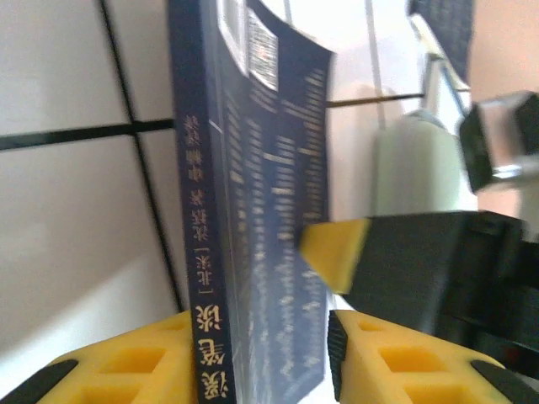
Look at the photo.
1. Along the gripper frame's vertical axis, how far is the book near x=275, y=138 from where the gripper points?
Up 33 mm.
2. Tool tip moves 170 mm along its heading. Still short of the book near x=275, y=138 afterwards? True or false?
False.
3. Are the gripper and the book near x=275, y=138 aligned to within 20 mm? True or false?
False.
